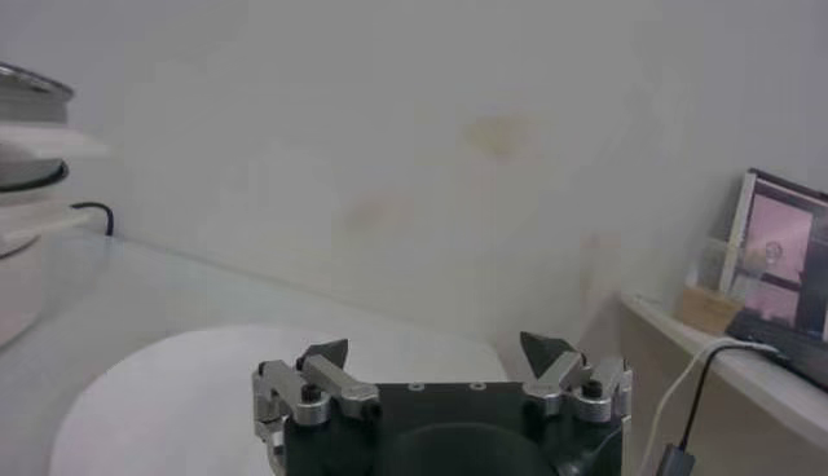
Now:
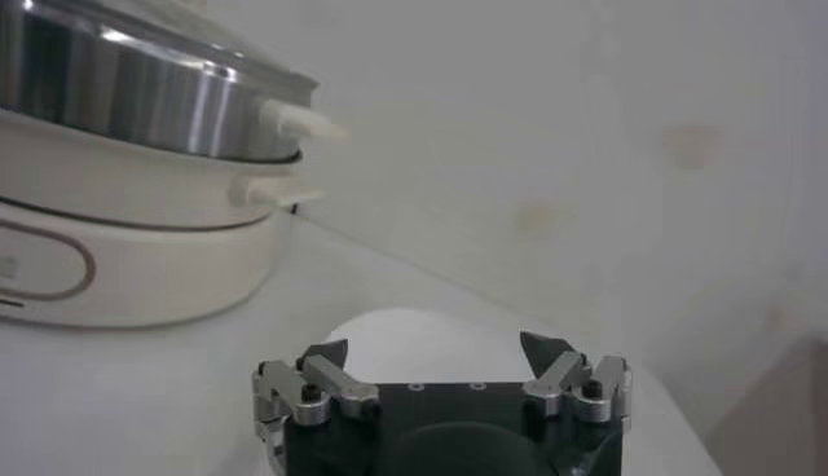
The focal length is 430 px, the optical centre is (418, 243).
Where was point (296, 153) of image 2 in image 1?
[57, 172]
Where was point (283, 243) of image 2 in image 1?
[87, 270]
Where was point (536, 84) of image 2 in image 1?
[352, 84]
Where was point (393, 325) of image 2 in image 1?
[202, 346]
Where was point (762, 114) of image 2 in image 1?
[553, 106]
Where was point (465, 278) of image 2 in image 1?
[308, 282]
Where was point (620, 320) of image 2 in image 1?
[460, 303]
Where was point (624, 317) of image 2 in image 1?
[463, 301]
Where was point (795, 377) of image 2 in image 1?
[605, 332]
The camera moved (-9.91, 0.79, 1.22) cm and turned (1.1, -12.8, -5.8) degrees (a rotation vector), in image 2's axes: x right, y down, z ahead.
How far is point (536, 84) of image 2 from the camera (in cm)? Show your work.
In image 1: (352, 84)
Lens distortion: small
With the camera's turn undone = (352, 84) rotated by (-1.1, 12.8, 5.8) degrees = (464, 93)
Parallax in x = 464 - 536 = -72 px
Pixels from centre = 464 - 418 = 46 px
Depth = (focal length × move right - pixels from centre × move ahead) / parallax = (430 × (-9.91) - 46 × 1.22) / (-72) = (-4261.3 - 56.12) / (-72) = -4317.42 / (-72) = 60.0 cm
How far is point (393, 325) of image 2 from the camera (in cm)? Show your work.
In image 1: (202, 346)
Lens distortion: small
With the camera's turn undone = (202, 346) rotated by (-1.1, 12.8, 5.8) degrees = (302, 330)
Parallax in x = 302 - 393 = -91 px
Pixels from centre = 302 - 418 = -116 px
Depth = (focal length × move right - pixels from centre × move ahead) / parallax = (430 × (-9.91) - (-116) × 1.22) / (-91) = (-4261.3 - (-141.52)) / (-91) = -4119.78 / (-91) = 45.3 cm
